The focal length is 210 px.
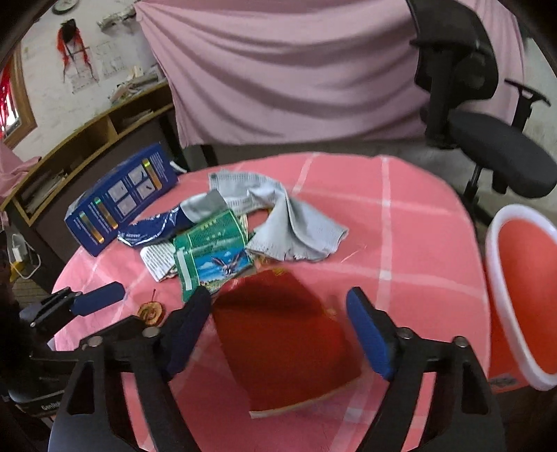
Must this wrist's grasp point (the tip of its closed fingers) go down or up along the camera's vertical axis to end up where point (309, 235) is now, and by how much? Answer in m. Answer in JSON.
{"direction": "up", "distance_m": 0.034}

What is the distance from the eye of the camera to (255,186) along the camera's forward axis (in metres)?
0.208

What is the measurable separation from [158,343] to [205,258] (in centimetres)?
10.8

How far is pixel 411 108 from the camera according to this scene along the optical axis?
0.643 metres

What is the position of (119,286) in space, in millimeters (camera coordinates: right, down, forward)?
(-136, 47, 146)

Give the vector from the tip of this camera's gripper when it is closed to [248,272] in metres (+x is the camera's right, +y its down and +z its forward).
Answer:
(-0.024, -0.004, 0.039)

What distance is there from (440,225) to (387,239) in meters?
0.067

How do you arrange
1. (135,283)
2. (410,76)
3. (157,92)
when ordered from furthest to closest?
(157,92) → (410,76) → (135,283)

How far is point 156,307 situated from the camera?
0.139m

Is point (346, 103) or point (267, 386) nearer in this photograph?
point (267, 386)

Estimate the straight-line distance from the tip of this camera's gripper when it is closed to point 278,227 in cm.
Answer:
5.6

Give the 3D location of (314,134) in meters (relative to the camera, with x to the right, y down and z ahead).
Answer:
(0.173, -0.447, 0.892)

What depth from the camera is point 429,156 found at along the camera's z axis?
2.663 ft

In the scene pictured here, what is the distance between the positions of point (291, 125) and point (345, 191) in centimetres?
80.2

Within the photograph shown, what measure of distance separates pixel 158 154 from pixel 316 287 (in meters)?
0.283

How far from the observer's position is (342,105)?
0.757 m

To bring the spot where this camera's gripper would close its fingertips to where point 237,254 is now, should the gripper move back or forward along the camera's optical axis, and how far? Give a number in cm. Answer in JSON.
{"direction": "forward", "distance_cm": 4.6}

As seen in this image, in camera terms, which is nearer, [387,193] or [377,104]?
[387,193]

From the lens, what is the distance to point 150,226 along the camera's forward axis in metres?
0.198

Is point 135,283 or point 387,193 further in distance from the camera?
point 387,193

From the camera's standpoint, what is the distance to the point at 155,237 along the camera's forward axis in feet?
0.607

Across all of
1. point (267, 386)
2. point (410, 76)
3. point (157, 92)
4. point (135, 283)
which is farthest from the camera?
point (157, 92)

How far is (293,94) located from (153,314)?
939 mm

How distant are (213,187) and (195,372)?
16.7 cm

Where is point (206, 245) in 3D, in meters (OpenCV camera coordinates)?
(-0.059, 0.011, 0.174)

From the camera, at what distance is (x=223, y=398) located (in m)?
0.094

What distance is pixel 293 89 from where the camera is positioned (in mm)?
767
